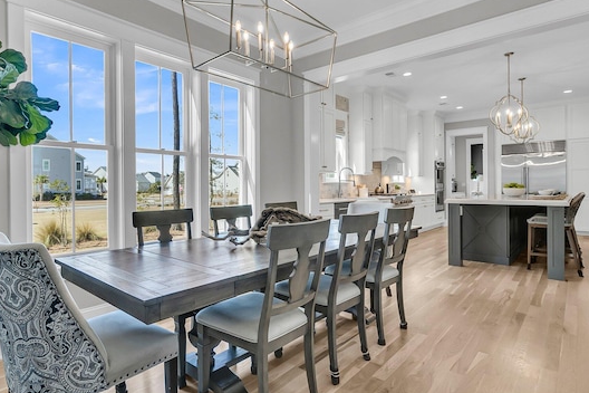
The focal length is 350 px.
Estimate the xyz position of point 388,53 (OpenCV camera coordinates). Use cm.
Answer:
(101, -156, 388)

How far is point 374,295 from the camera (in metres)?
2.65

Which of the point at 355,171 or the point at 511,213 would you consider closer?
the point at 511,213

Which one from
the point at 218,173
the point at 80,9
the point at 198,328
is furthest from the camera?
the point at 218,173

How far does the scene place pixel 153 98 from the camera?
3.30 m

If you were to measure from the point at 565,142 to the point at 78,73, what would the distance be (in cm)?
910

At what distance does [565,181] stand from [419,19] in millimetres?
6308

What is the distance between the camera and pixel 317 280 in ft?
6.12

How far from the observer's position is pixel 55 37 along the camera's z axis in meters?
2.61

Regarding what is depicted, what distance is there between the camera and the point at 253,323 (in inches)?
66.2

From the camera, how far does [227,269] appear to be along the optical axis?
163 centimetres

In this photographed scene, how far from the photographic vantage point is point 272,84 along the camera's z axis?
4.49m

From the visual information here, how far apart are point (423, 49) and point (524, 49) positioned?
2270 mm

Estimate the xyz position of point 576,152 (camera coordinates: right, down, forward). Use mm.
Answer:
(5892, -925, 7778)

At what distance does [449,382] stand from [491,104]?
300 inches

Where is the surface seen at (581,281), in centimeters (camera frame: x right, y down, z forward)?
(331, 99, 429)

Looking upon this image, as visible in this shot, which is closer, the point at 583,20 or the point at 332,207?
the point at 583,20

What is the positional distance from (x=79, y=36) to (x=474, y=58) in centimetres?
504

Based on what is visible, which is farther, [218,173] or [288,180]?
[288,180]

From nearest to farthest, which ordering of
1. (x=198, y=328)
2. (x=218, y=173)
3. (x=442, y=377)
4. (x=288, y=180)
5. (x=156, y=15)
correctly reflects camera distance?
(x=198, y=328), (x=442, y=377), (x=156, y=15), (x=218, y=173), (x=288, y=180)

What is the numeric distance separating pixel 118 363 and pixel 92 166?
6.72 ft

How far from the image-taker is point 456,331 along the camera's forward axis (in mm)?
2861

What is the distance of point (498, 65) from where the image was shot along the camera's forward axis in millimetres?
5535
